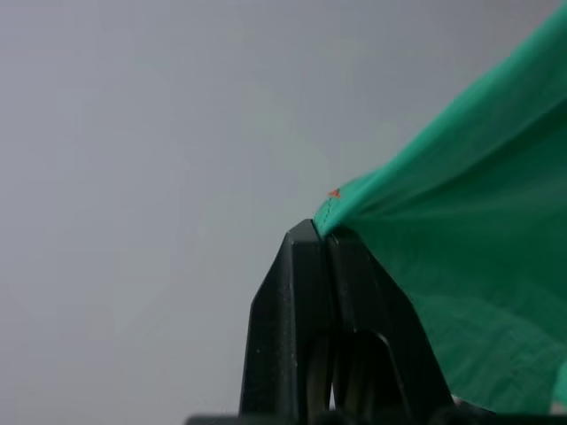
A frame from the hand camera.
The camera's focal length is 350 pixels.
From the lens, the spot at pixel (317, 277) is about 7.0 centimetres away.
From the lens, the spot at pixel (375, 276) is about 6.8 centimetres away.
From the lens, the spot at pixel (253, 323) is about 6.4 centimetres away.
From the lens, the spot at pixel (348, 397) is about 7.1 centimetres away.
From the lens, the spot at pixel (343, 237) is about 7.7 centimetres away.
